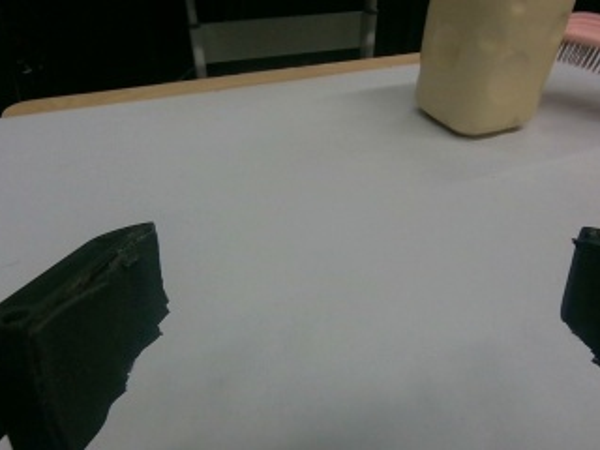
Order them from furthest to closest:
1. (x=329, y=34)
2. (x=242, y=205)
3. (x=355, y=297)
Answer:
(x=329, y=34) > (x=242, y=205) > (x=355, y=297)

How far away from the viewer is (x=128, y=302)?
0.253ft

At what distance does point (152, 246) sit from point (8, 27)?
5.096 ft

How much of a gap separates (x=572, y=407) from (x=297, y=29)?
1.787 metres

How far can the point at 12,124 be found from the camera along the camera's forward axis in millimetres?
348

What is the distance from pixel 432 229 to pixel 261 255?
3.93 inches

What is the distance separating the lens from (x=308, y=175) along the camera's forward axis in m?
0.282

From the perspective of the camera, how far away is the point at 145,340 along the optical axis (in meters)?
0.082

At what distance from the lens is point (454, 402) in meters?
0.153

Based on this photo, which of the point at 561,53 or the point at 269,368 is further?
the point at 561,53

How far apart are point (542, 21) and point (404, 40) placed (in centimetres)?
174.1

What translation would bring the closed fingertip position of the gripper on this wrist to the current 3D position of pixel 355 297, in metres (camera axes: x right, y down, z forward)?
(0.010, 0.027, 0.082)

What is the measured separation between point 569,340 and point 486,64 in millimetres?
198

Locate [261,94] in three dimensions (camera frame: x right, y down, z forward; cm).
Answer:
(-3.6, -12.6, 39.7)

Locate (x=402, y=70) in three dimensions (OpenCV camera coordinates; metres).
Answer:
(0.117, -0.177, 0.459)

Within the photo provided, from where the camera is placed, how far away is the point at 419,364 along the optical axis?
166 millimetres

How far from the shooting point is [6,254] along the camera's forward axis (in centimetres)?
22.4

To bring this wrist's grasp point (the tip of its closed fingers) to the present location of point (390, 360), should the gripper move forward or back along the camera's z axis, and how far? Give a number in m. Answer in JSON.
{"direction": "forward", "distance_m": 0.055}

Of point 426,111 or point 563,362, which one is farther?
point 426,111

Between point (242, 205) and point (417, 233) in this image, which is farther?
point (242, 205)

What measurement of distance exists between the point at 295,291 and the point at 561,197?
191 mm

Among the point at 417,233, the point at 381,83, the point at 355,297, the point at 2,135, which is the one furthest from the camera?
the point at 381,83

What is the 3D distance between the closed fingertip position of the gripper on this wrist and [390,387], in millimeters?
76

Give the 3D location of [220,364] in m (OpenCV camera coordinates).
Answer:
(-0.032, 0.057, 0.169)

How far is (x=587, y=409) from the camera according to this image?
14.8 cm

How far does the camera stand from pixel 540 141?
0.320 m

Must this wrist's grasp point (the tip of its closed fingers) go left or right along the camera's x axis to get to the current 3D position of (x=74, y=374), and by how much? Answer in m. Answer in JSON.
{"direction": "left", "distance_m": 0.051}
